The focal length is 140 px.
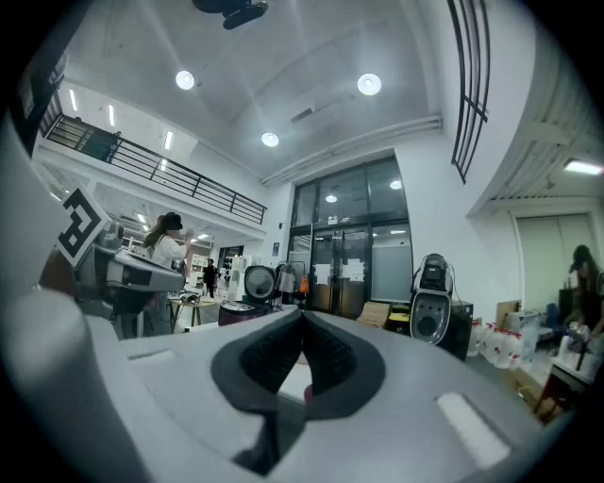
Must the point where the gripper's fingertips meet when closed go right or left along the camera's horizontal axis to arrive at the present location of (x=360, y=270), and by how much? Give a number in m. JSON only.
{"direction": "right", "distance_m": 1.334}

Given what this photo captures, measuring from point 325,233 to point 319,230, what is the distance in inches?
8.45

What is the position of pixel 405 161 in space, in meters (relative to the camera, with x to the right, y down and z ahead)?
(2.389, -1.907, 2.680)

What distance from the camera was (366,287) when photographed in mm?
2961

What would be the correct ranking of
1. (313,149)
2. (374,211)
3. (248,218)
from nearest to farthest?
1. (374,211)
2. (313,149)
3. (248,218)

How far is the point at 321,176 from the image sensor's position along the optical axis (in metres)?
4.543

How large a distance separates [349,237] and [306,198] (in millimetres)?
2204

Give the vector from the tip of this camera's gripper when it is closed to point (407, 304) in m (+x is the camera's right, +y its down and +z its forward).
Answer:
(2.142, 1.223, 2.333)

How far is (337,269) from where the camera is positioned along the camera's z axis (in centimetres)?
350.2

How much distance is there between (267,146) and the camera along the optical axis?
154.49 inches

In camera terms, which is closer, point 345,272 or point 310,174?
point 345,272

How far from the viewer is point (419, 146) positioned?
8.145 feet

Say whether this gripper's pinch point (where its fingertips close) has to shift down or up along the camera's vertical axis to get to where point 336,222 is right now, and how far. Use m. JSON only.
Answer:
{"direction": "up", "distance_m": 0.598}

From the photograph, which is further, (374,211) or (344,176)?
(344,176)

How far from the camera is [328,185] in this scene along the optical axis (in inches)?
171.21

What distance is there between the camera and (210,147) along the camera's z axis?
11.880 feet

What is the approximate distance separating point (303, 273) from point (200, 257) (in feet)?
20.584

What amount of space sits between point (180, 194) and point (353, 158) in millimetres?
4692

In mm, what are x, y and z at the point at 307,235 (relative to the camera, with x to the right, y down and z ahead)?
(102, -222, 4375)

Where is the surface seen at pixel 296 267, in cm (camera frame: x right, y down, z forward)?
(-19.9, 70.4, 398.7)

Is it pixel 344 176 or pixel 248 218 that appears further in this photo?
pixel 248 218

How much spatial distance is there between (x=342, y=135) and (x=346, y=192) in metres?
1.625

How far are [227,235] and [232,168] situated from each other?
257.4 cm

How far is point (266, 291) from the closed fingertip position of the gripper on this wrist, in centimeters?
99.0

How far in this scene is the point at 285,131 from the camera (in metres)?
3.373

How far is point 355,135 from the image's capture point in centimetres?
321.8

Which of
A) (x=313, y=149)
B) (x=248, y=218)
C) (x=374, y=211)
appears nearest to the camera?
(x=374, y=211)
